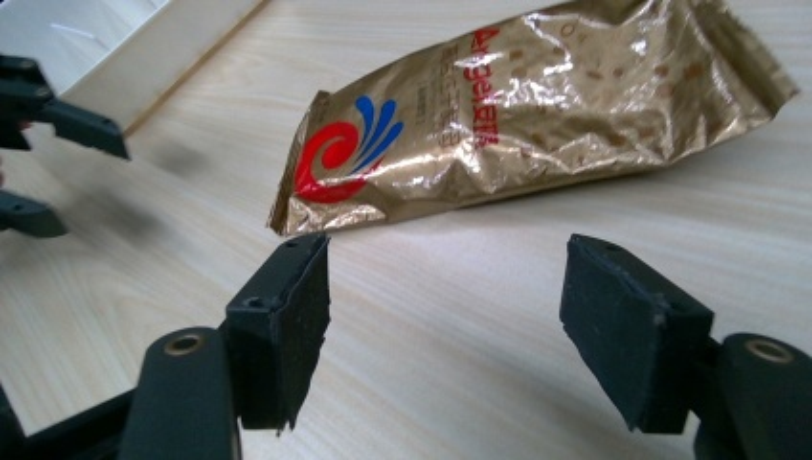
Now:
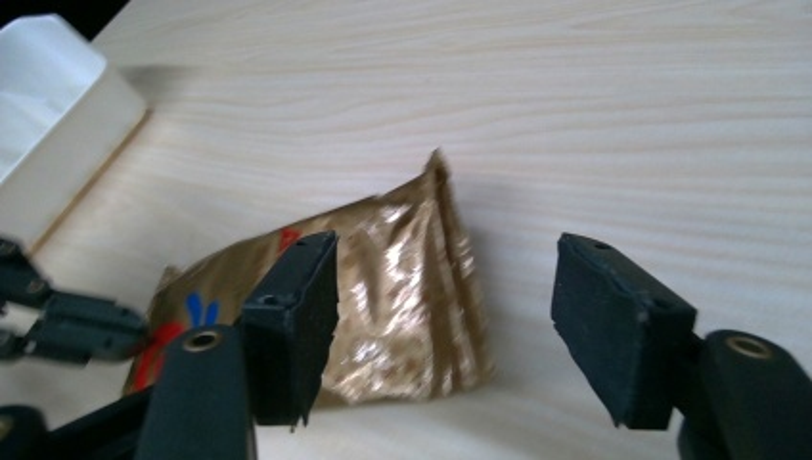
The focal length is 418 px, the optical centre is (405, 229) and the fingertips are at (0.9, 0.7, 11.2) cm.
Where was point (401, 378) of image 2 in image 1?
[633, 145]
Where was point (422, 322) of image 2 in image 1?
[659, 95]
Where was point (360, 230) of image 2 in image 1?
[576, 20]
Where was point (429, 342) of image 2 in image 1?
[668, 111]
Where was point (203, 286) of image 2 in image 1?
[376, 90]
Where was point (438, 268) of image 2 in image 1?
[686, 37]
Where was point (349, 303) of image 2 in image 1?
[561, 87]
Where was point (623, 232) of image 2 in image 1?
out of view
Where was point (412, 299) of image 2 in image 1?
[647, 74]
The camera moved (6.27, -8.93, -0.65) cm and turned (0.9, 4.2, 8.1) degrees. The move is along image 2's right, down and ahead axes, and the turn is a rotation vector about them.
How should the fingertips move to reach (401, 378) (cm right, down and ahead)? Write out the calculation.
Same point in image 1: (633, 145)
Lens distortion: small
Without the rotation = (633, 145) rotated by (-0.9, -4.2, -8.1) degrees = (581, 127)
Parallax in y = 127 − 378 = -251 px
Pixels from centre = 127 − 229 = -102 px
Depth = (focal length × move down − pixels from centre × move ahead) / parallax = (418 × (-8.93) − (-102) × (-0.65)) / (-251) = (-3732.74 − 66.3) / (-251) = -3799.04 / (-251) = 15.1 cm
Right of the camera = (x − centre x) × depth / focal length = (401 − 405) × 15.1 / 418 = -0.1 cm
Down from the camera = (y − centre y) × depth / focal length = (378 − 229) × 15.1 / 418 = 5.4 cm
From the fingertips = (right, down, depth) − fingertips = (-0.1, 5.4, 15.1) − (0.9, 0.7, 11.2) = (-1.0, 4.7, 3.9) cm
Between the fingers? no
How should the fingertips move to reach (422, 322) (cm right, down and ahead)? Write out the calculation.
Same point in image 1: (659, 95)
Lens distortion: small
Without the rotation = (659, 95) rotated by (-0.9, -4.2, -8.1) degrees = (598, 76)
Parallax in y = 76 − 322 = -246 px
Pixels from centre = 76 − 229 = -153 px
Depth = (focal length × move down − pixels from centre × move ahead) / parallax = (418 × (-8.93) − (-153) × (-0.65)) / (-246) = (-3732.74 − 99.45) / (-246) = -3832.19 / (-246) = 15.6 cm
Right of the camera = (x − centre x) × depth / focal length = (422 − 405) × 15.6 / 418 = 0.6 cm
Down from the camera = (y − centre y) × depth / focal length = (322 − 229) × 15.6 / 418 = 3.5 cm
From the fingertips = (right, down, depth) − fingertips = (0.6, 3.5, 15.6) − (0.9, 0.7, 11.2) = (-0.3, 2.8, 4.4) cm
Between the fingers? no
